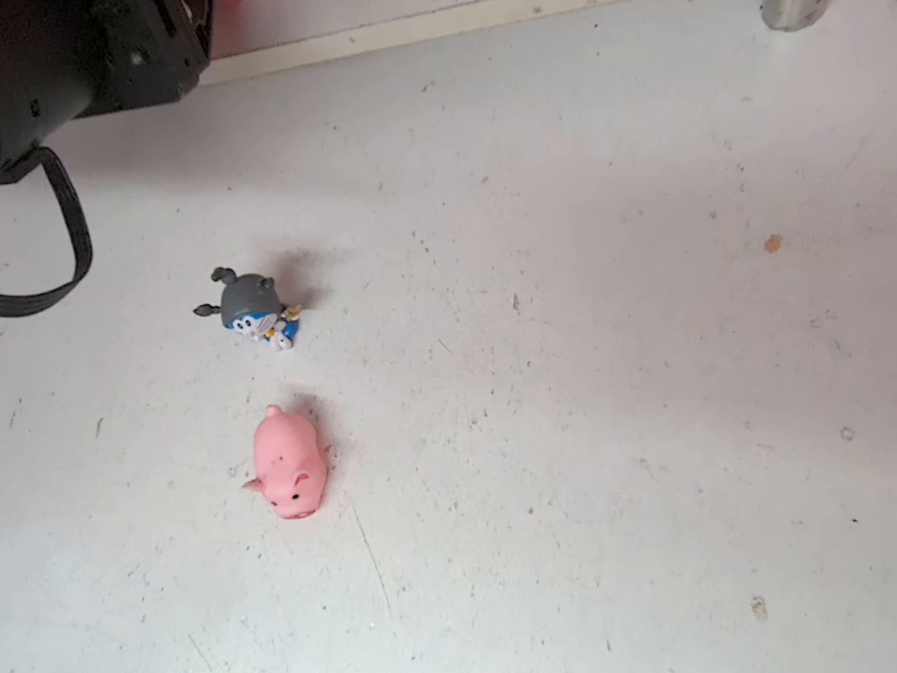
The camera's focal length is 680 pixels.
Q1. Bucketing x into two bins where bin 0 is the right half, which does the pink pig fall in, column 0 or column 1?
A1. Column 1

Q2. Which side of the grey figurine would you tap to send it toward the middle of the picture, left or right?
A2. Left

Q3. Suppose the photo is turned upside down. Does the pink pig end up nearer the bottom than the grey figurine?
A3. No

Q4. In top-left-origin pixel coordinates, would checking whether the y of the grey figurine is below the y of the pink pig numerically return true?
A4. Yes

